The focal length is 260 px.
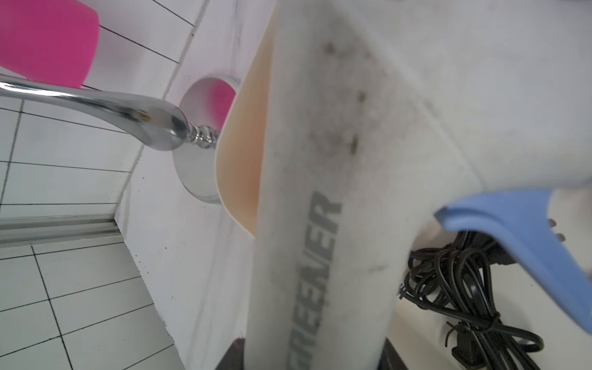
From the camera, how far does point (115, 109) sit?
0.22 meters

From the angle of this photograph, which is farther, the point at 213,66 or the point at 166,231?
the point at 166,231

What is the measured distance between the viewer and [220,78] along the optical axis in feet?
1.06

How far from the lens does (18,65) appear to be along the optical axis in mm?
243

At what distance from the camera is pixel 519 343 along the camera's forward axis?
16.3 cm

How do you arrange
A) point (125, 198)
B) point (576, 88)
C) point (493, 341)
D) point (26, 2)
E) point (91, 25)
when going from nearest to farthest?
point (576, 88) → point (493, 341) → point (26, 2) → point (91, 25) → point (125, 198)

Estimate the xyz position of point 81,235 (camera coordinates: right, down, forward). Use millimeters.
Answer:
(-381, 85, 469)

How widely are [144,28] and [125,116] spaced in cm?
16.4

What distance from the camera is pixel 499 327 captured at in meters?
0.16

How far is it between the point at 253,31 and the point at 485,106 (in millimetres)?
306

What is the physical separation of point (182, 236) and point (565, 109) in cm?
40.5

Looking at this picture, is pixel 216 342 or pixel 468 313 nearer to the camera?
pixel 468 313

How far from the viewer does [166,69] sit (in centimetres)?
37.8

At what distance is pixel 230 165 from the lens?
0.721ft

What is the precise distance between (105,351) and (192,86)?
0.41 metres

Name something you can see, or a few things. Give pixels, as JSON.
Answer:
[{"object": "white hot melt glue gun", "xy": [324, 208]}]

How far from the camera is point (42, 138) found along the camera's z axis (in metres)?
0.36

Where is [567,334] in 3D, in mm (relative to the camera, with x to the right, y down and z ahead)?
(174, 90, 156)
